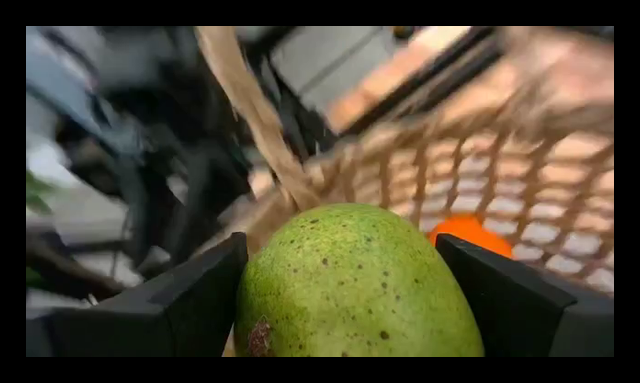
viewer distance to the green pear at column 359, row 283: 69 millimetres
